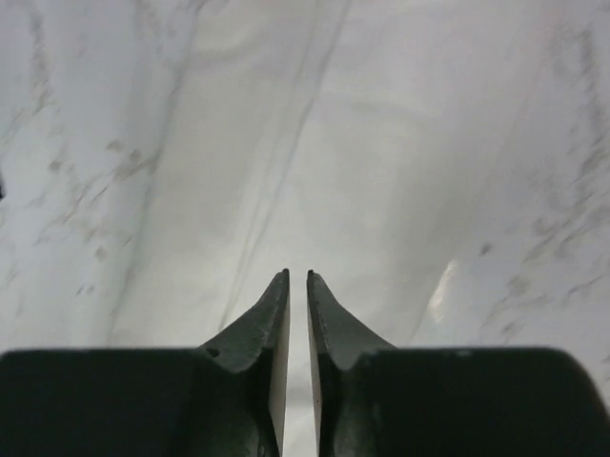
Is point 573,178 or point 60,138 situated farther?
point 60,138

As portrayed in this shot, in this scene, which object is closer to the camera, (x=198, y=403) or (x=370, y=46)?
(x=198, y=403)

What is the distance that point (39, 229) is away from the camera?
1.068ft

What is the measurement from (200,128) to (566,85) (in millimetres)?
250

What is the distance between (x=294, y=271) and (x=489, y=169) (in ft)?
0.493

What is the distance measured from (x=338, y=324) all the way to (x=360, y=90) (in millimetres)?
203

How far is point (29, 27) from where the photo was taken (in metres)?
0.309

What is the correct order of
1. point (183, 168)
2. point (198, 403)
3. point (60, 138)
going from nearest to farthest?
point (198, 403) → point (183, 168) → point (60, 138)

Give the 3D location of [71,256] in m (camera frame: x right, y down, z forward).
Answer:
(-0.201, 0.024, 0.321)

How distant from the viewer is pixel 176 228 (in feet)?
0.974

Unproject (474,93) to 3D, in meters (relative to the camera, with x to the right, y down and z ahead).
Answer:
(0.112, -0.089, 0.241)

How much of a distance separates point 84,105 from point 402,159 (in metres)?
0.260

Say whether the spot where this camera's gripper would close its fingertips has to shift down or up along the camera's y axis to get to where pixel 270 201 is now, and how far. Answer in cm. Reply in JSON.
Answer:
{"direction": "up", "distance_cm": 4.1}

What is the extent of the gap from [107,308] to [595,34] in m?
0.405

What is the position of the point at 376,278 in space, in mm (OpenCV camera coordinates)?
(52, 35, 264)

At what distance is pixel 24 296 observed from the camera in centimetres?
33.6

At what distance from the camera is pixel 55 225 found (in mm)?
322

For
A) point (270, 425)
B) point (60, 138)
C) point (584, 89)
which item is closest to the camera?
point (270, 425)

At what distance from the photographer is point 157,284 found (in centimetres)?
30.5

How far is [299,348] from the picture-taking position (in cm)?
28.1

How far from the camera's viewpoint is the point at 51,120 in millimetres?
313

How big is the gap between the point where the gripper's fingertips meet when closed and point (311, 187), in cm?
12.9

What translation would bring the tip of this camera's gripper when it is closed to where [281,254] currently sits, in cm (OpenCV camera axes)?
(-1.4, -0.2, 12.7)

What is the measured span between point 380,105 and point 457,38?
0.208 ft

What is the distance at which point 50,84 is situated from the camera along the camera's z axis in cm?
31.0

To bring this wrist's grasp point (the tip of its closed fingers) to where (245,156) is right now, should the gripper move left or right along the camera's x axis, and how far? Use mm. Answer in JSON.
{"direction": "left", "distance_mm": 40}
